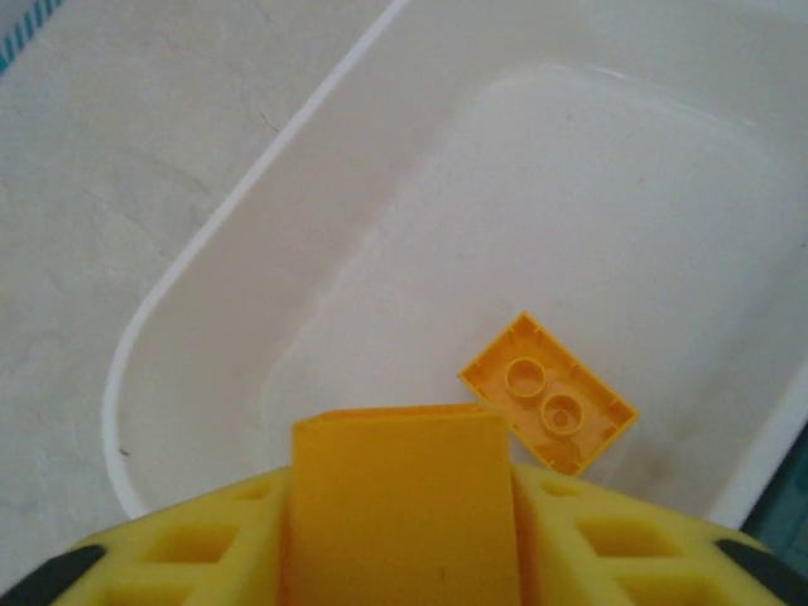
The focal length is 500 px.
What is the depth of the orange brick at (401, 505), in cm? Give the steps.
Actual size ≈ 3.4 cm
Edges: (288, 505), (513, 505)
Size in pixels = 513 - 288 = 225 px
Depth = focal length × actual size / size in pixels = 500 × 3.4 / 225 = 7.6 cm
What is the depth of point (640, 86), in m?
0.200
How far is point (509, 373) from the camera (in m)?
0.163
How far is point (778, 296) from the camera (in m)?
0.161
